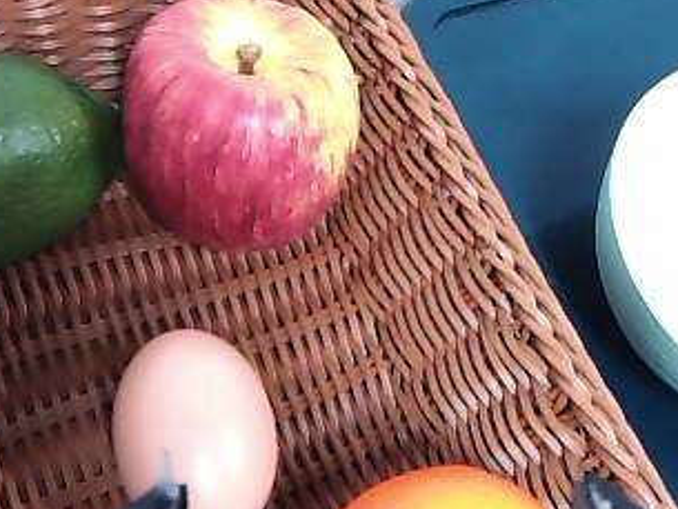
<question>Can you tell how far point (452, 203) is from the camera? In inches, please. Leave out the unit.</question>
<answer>12.1</answer>
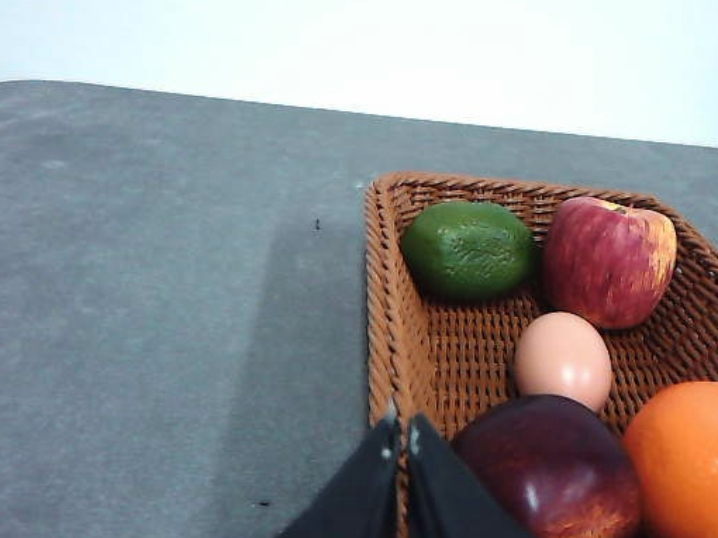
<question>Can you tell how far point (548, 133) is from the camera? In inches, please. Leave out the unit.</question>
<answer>29.0</answer>
